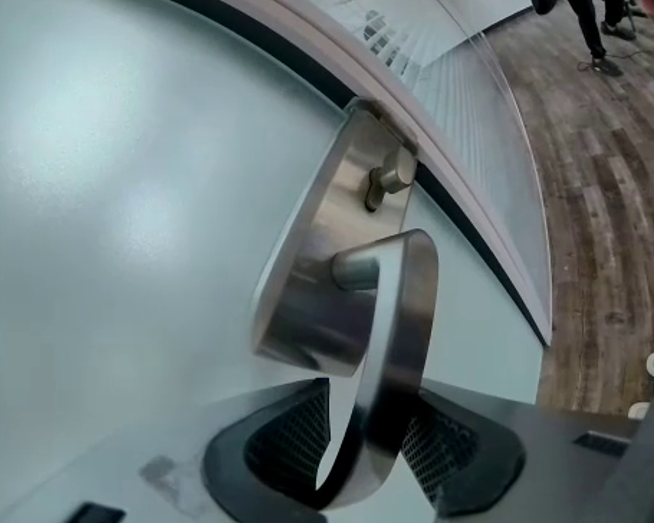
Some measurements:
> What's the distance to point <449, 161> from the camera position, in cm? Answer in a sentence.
The camera sees point <449, 161> at a depth of 19 cm.
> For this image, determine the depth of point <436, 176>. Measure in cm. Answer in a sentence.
Along the camera's viewing axis, point <436, 176> is 18 cm out.
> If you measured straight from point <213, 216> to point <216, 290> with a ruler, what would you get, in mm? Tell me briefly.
Straight-line distance, point <213, 216> to point <216, 290>: 35 mm.
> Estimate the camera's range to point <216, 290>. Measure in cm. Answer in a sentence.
Measured from the camera, point <216, 290> is 10 cm away.
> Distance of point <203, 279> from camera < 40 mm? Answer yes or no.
no
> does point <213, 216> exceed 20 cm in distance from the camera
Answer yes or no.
no
